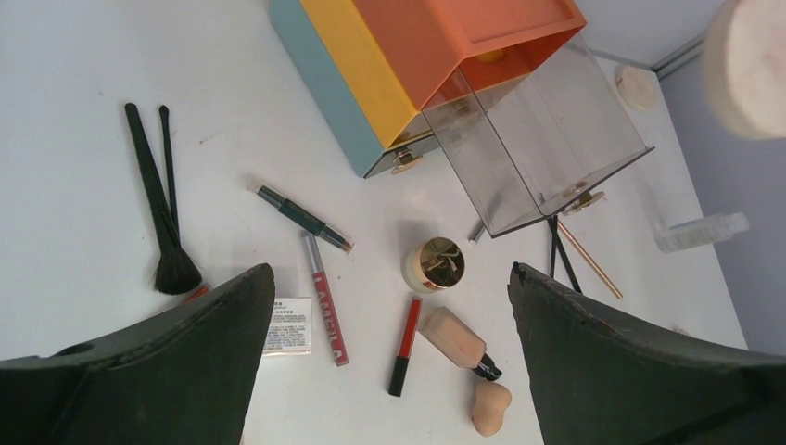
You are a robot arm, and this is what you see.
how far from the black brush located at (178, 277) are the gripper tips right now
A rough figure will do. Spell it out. eleven inches
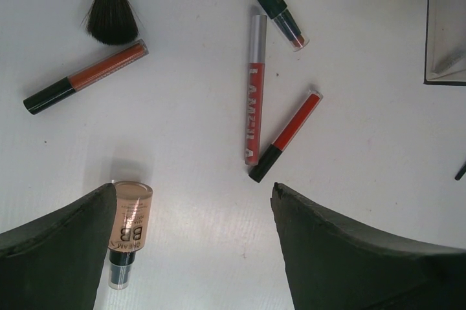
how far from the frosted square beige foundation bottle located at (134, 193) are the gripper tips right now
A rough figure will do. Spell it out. four inches
